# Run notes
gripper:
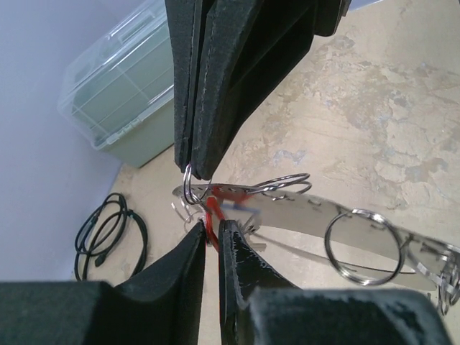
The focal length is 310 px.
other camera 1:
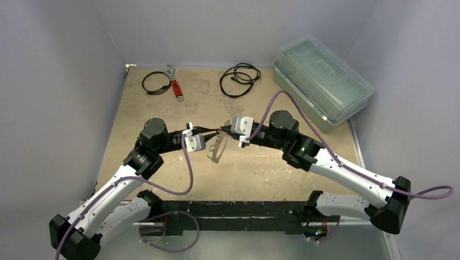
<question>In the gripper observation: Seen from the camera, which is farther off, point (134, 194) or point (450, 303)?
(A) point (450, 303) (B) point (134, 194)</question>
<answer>B</answer>
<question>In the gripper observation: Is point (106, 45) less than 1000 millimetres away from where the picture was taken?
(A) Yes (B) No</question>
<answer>A</answer>
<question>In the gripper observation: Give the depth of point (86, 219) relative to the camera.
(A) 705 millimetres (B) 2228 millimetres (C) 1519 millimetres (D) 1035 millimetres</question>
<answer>A</answer>
